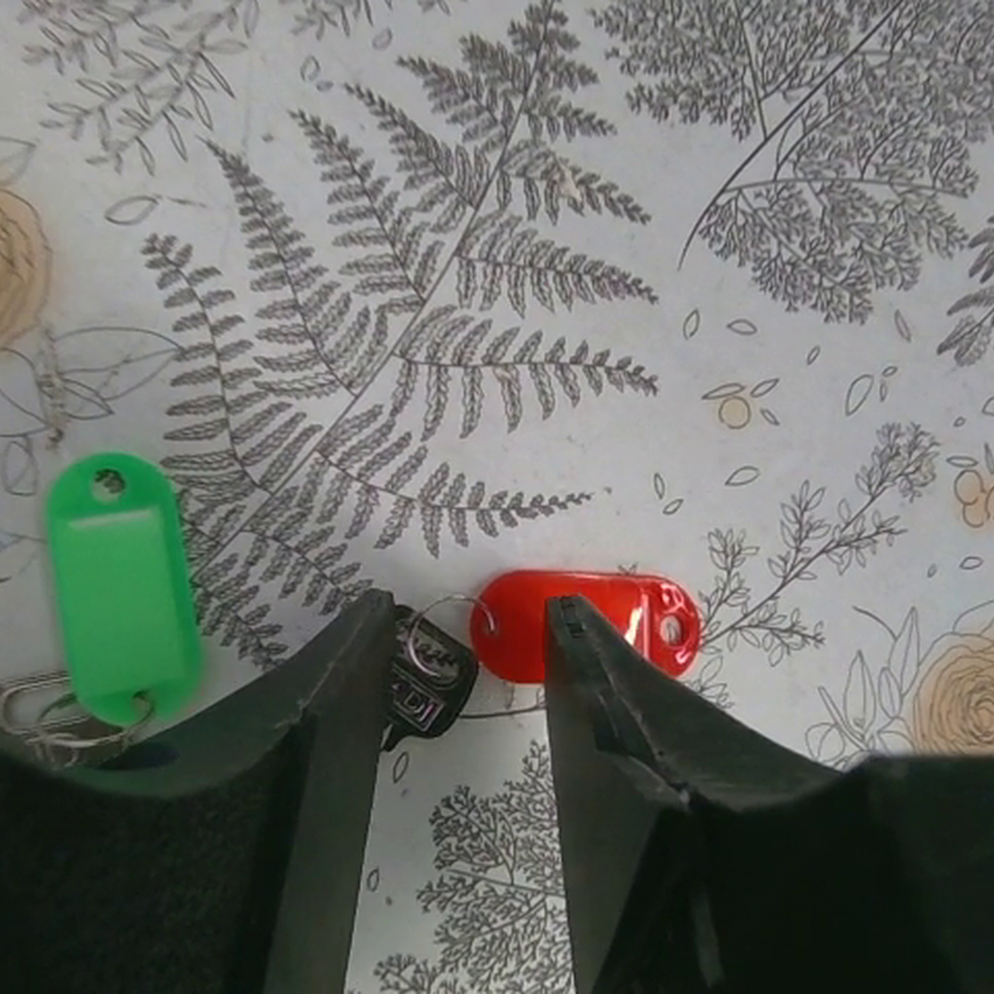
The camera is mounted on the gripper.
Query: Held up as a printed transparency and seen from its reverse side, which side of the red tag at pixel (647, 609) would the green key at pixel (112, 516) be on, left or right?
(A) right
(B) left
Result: (A) right
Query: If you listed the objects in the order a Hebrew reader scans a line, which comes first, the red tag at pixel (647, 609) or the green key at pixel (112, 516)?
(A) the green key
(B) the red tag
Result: (B) the red tag
